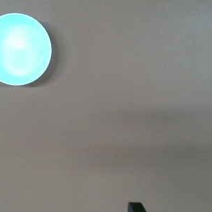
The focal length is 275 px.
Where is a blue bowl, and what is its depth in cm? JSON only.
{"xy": [15, 48], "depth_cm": 49.7}
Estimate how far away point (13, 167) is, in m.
0.541
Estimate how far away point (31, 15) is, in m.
0.493
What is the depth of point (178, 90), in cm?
51.7
